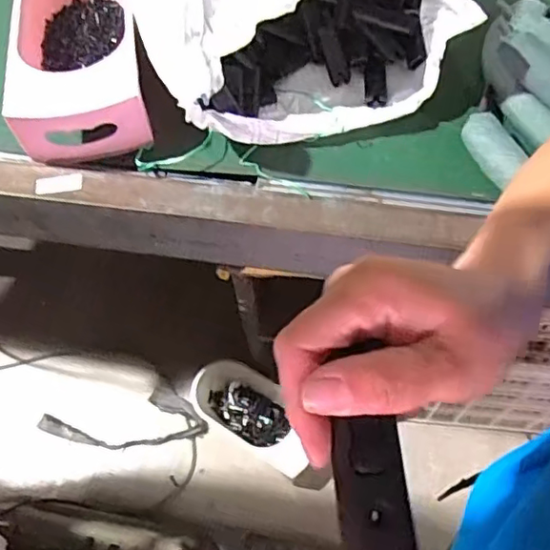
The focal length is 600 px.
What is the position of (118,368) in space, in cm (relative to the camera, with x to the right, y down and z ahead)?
(-37.5, 22.3, 145.7)

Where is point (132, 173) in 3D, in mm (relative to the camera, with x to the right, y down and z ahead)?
(-168, -121, 710)

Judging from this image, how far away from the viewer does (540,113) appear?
2.149ft

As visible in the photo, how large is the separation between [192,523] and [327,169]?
92.2 cm

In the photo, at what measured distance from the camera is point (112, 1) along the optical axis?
2.709ft

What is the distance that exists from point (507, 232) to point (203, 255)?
1.562 ft

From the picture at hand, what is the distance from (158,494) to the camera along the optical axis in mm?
1320

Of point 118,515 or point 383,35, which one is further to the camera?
point 118,515

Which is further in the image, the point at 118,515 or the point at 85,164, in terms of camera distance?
the point at 118,515

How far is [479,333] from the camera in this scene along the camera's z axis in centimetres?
23.5

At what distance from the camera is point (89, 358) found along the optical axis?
147.4cm

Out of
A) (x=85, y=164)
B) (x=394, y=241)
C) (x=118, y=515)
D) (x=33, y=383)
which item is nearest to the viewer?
(x=394, y=241)

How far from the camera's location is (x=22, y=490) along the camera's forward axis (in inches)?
51.31

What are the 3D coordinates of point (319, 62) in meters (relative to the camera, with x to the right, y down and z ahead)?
(0.059, -0.279, 0.776)

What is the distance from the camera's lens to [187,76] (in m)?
0.682

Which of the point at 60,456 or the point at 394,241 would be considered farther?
the point at 60,456

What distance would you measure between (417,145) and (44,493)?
3.530 feet

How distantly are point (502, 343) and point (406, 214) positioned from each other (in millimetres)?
425

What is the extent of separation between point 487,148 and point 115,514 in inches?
42.33

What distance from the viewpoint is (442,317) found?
0.228 metres

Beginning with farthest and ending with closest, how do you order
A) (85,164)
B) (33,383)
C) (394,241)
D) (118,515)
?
(33,383) → (118,515) → (85,164) → (394,241)

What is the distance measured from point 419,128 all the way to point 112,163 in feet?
1.225

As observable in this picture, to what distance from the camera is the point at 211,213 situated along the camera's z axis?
65.9 centimetres
